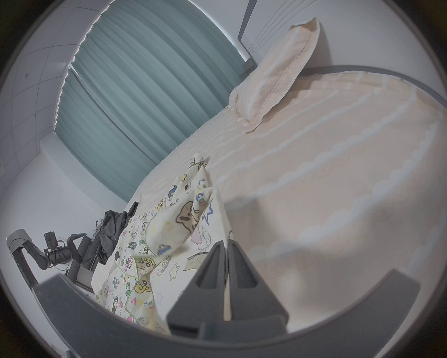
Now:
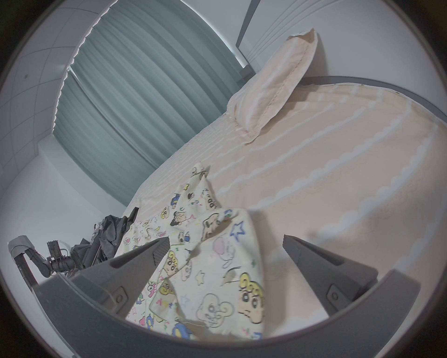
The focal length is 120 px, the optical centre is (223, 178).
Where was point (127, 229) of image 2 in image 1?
[127, 224]
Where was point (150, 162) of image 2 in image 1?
[151, 158]
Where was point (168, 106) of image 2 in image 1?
[170, 101]
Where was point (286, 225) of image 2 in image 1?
[290, 213]
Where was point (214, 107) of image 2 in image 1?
[216, 101]
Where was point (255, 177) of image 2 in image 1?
[255, 164]
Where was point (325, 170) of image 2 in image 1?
[332, 153]
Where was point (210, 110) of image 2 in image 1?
[212, 105]
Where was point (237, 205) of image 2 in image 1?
[235, 193]
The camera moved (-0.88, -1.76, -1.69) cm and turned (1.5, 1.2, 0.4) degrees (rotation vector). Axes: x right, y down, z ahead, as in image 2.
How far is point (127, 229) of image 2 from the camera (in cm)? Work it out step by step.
Same point in image 1: (127, 224)
Lens distortion: too large to triangulate
Depth ≈ 55.5 cm
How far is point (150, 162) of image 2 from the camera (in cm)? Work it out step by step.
Same point in image 1: (151, 158)
Lens distortion: too large to triangulate
Depth ≈ 165.3 cm
